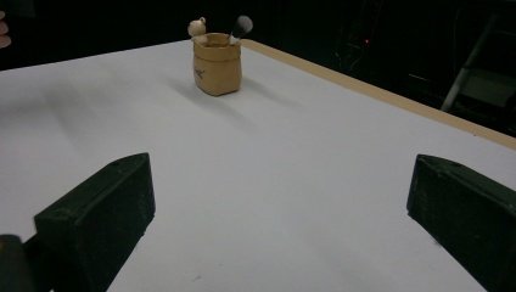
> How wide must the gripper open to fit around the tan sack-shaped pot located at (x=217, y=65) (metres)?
0.071 metres
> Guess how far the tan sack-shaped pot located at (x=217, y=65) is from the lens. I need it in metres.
0.390 metres
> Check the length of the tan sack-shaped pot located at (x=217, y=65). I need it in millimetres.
102 millimetres
